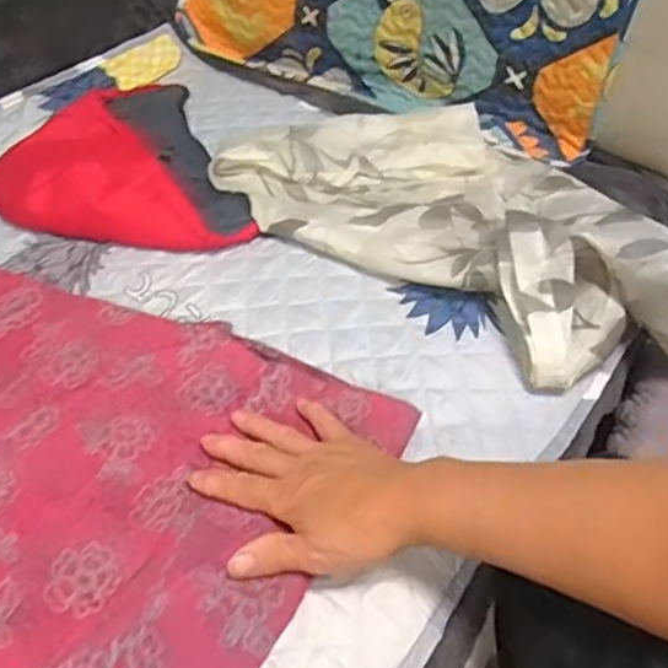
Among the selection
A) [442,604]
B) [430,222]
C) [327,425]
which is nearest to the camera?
[442,604]

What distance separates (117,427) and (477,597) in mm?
296

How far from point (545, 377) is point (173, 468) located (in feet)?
1.003

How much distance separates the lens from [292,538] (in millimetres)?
482

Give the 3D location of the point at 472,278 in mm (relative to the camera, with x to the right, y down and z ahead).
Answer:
(126, -53, 652)

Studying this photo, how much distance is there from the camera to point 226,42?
1128 millimetres

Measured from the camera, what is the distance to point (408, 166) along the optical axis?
0.813m

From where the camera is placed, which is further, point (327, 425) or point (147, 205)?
point (147, 205)

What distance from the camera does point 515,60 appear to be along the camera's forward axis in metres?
0.880

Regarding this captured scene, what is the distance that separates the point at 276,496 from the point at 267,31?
2.657 feet

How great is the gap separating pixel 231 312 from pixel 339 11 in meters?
0.548

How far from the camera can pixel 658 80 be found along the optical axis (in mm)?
786

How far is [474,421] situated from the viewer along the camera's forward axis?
594mm

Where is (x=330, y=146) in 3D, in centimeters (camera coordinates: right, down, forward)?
(-0.4, -22.1, 81.5)

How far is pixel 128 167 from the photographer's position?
2.542ft

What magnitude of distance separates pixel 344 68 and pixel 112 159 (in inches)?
16.38

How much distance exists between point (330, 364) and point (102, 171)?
344 mm

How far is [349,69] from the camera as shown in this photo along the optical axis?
1.029 metres

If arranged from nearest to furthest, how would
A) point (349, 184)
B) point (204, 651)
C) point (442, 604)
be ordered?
point (204, 651) → point (442, 604) → point (349, 184)

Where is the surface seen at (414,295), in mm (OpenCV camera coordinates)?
(77, -40, 690)

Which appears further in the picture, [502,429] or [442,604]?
[502,429]

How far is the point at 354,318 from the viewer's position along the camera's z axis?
671 mm

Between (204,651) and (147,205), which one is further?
(147,205)
